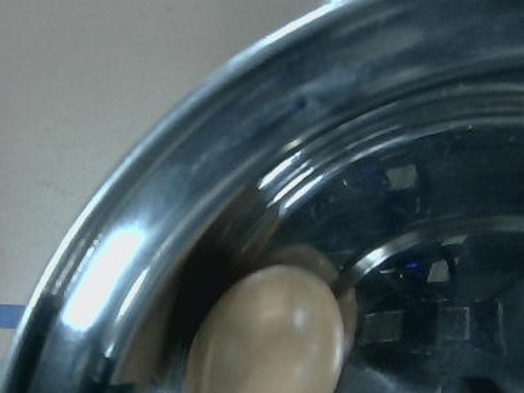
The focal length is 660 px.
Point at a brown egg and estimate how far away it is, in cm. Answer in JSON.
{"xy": [264, 359], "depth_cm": 18.9}
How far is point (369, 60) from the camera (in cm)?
13.6
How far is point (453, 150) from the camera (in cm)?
18.3
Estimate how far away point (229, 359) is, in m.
0.19
